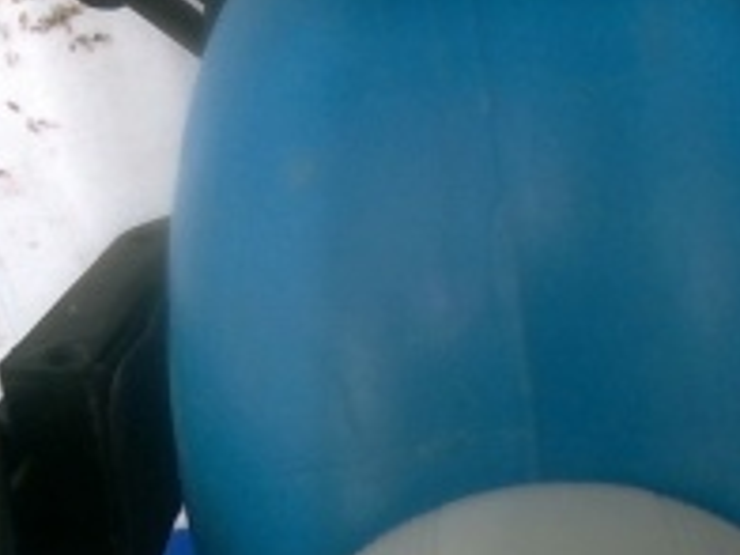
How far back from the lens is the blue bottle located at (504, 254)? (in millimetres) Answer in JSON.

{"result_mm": 58}

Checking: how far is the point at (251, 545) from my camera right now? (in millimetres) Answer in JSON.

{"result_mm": 62}

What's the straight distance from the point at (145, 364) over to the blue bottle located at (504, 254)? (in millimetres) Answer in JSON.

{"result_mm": 40}

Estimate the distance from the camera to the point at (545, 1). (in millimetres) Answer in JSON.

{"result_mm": 61}

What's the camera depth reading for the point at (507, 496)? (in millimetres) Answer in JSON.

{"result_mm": 57}

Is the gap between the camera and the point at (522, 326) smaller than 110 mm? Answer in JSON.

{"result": true}

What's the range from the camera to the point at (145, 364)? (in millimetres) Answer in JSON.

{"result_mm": 80}

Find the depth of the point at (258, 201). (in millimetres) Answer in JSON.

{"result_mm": 61}

